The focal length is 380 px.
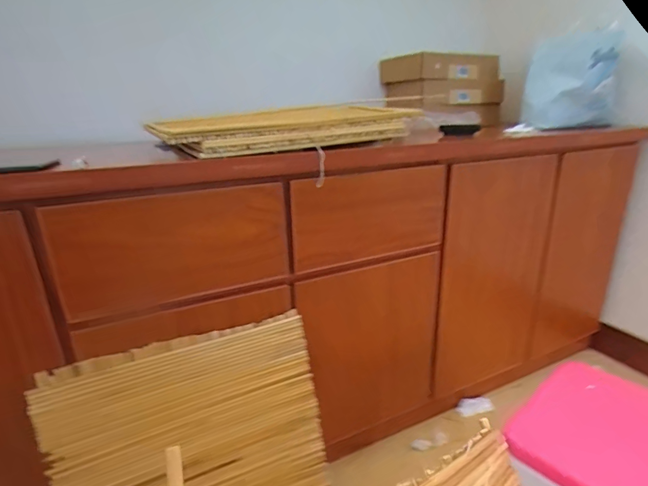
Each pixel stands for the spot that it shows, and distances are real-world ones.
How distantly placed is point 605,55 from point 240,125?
1.036 metres

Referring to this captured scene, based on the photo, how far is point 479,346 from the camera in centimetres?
104.7

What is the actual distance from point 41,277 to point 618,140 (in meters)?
1.402

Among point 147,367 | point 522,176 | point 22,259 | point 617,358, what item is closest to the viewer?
point 22,259

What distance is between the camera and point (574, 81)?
1100 mm

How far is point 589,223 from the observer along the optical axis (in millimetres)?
1146

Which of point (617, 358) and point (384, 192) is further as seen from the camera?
point (617, 358)

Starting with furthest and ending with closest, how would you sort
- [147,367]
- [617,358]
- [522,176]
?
[617,358], [522,176], [147,367]

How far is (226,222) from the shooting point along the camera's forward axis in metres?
0.707

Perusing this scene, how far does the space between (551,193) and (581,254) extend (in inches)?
10.38

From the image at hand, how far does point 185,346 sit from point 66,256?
25.3cm

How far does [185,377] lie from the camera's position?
2.335 ft

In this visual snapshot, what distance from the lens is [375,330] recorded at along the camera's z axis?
903 mm

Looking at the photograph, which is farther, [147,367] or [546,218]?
[546,218]

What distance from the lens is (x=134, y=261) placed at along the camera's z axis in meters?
0.660

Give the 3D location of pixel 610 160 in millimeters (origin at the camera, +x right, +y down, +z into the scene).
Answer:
(805, -234, 1079)

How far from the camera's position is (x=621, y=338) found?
1.334 meters

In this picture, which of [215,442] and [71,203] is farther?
[215,442]

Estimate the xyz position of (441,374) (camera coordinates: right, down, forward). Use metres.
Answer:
(0.312, 0.350, 1.025)

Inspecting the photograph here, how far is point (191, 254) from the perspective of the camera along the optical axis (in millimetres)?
701

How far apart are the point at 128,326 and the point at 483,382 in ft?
3.337

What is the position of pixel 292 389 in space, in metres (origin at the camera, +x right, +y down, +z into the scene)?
(-0.064, 0.297, 0.778)

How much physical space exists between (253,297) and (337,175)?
0.974 ft
